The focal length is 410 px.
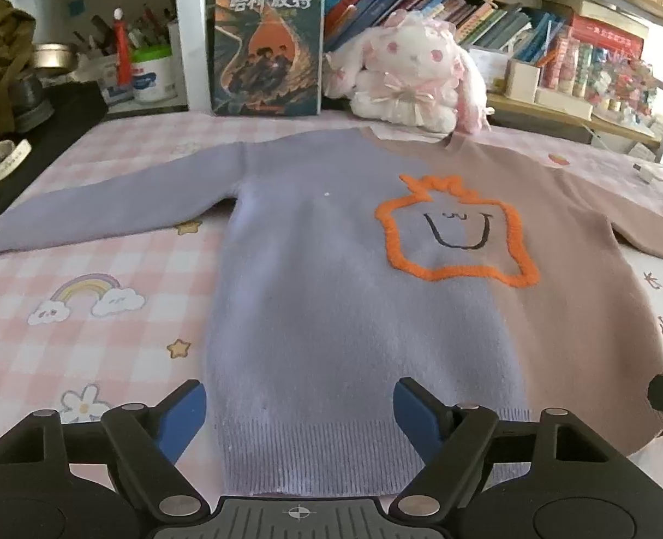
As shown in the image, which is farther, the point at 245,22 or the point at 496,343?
the point at 245,22

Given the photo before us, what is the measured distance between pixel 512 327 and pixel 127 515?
265 mm

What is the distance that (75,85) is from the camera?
22.17 inches

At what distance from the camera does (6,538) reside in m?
0.036

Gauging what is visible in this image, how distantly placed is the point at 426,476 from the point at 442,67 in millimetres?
555

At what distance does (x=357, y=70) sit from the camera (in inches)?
21.51

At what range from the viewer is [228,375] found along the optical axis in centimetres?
22.3

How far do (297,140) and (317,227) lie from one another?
0.597ft

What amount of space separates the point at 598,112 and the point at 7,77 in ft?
3.403

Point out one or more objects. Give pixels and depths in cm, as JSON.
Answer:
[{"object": "sweater", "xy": [354, 304], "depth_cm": 26.7}, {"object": "table", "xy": [27, 326], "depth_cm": 24.9}]

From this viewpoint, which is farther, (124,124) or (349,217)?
(124,124)

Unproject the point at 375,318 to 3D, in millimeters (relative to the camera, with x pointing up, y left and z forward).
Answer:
(-31, -28, 257)

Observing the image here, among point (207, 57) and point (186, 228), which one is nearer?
point (186, 228)

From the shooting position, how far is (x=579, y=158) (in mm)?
565

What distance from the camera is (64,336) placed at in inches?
9.70

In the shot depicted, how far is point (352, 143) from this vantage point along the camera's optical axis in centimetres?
47.0

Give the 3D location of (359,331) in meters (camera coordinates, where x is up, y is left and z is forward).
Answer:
(-0.038, -0.018, 0.249)

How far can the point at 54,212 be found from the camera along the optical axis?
358 mm
